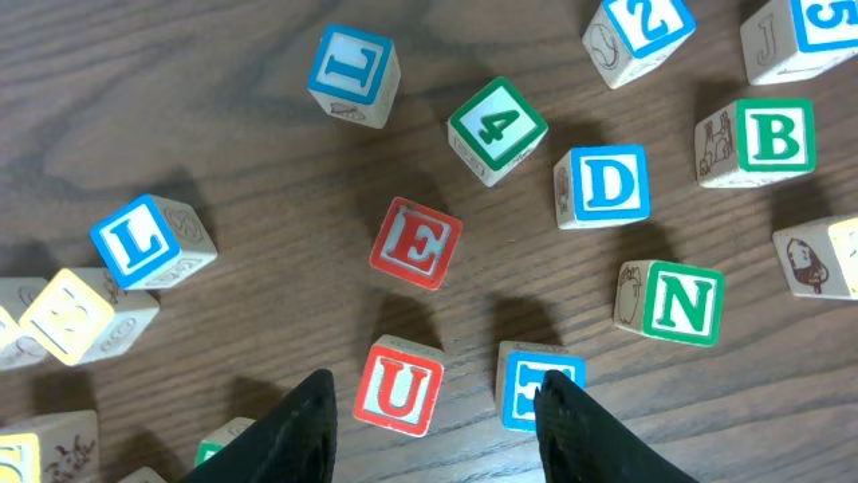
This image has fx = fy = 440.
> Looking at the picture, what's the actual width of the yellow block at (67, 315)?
3 centimeters
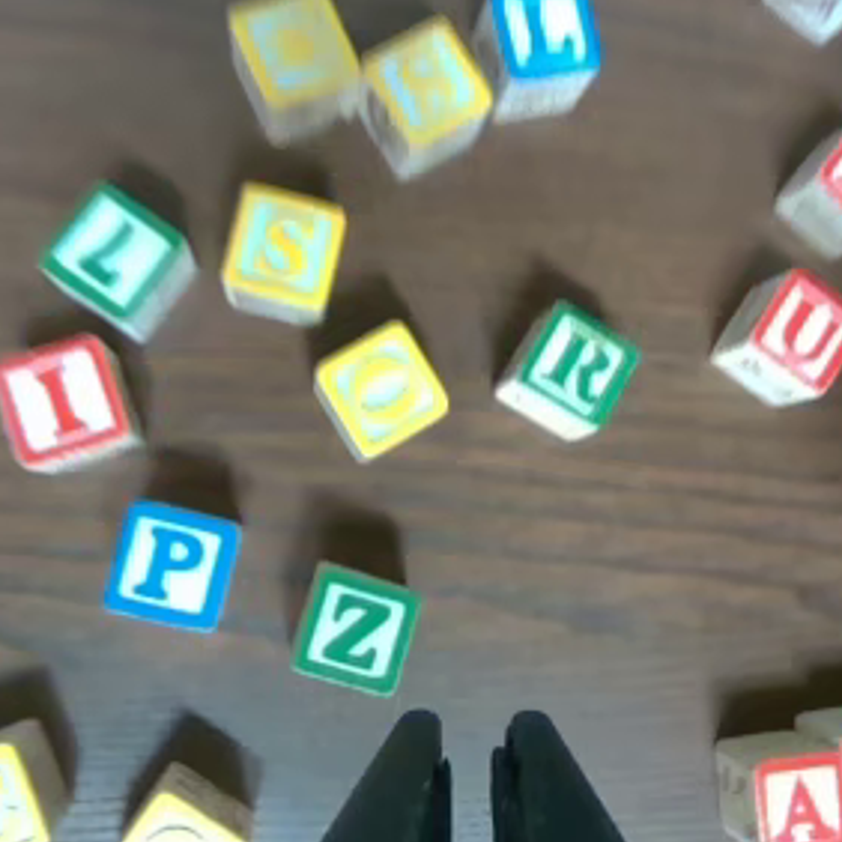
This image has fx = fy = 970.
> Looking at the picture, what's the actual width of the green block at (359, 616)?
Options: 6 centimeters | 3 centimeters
3 centimeters
